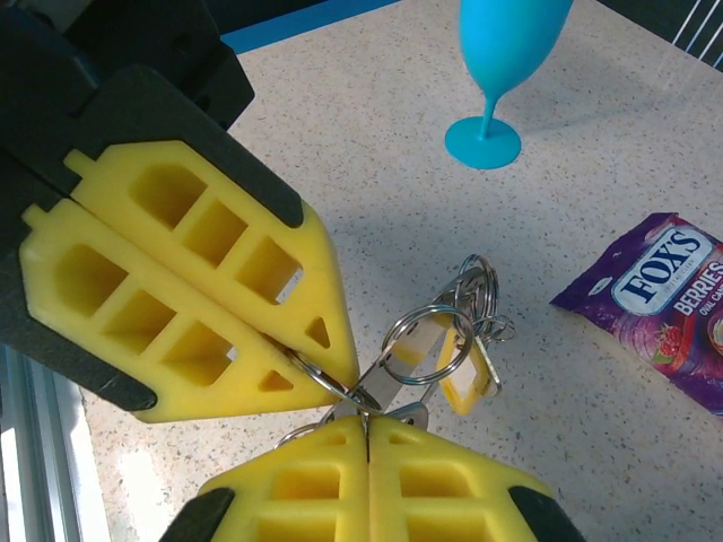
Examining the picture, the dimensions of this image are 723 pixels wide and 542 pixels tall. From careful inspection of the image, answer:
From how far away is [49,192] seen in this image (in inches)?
2.94

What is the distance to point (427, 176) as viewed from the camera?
0.419m

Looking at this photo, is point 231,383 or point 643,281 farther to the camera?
point 643,281

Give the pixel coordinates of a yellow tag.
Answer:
(469, 373)

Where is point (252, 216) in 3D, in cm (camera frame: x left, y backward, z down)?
(2.1, -8.3, -1.1)

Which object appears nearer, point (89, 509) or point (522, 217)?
point (89, 509)

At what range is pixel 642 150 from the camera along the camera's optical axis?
1.402ft

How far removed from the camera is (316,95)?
0.494 metres

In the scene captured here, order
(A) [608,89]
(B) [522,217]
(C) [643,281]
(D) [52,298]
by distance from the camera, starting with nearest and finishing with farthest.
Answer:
(D) [52,298] → (C) [643,281] → (B) [522,217] → (A) [608,89]

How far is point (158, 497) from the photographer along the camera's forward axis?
10.95 inches

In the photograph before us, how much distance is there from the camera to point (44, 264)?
0.075 metres

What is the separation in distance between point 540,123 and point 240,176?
44.7 cm

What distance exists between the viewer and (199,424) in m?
0.303

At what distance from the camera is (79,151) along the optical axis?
75mm

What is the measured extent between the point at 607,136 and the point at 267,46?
409 millimetres

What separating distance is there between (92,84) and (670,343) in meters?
0.343

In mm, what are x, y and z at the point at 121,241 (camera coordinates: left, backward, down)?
(42, -77, -6)

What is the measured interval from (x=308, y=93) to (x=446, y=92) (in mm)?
154
